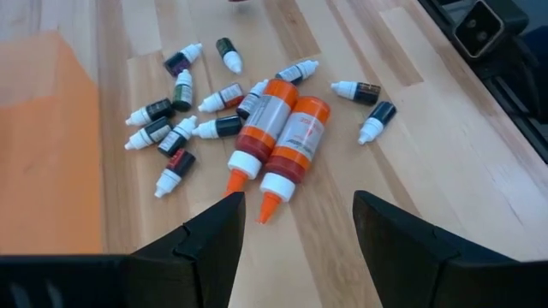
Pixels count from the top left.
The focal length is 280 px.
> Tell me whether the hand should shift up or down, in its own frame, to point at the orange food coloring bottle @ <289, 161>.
Down
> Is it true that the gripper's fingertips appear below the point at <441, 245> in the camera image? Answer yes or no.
No
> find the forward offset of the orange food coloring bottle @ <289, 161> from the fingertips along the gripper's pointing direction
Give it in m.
Approx. 0.117 m
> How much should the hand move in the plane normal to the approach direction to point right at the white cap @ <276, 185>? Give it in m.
Left: 0.010 m, then down: 0.043 m
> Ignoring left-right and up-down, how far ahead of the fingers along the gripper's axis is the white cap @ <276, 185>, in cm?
Approx. 10.7 cm
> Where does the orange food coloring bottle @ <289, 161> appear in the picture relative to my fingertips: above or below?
Above
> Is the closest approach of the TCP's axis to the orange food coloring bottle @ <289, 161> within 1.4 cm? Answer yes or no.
No
